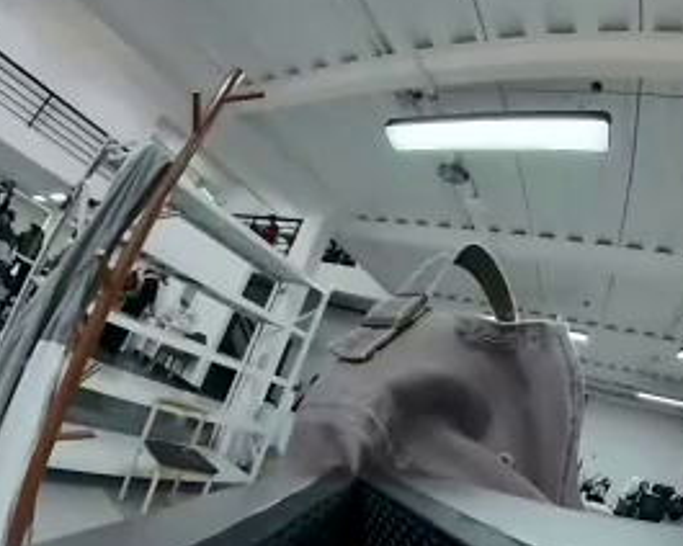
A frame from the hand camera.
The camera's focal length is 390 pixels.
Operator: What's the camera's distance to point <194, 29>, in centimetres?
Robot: Around 237.3 centimetres.
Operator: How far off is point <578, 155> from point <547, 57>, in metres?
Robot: I get 0.901 metres.
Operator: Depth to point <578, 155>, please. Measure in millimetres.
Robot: The depth is 2179 millimetres.
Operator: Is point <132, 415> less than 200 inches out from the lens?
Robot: yes
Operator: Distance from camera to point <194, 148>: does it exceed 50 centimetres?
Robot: yes
